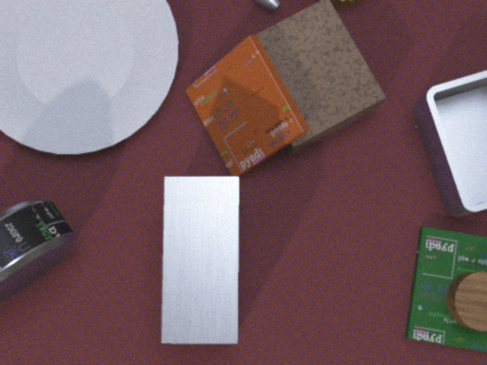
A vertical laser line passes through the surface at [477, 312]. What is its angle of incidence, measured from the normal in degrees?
0
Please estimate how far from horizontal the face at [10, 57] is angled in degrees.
28
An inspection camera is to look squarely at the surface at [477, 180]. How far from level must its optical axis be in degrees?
90
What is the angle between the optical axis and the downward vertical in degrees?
7
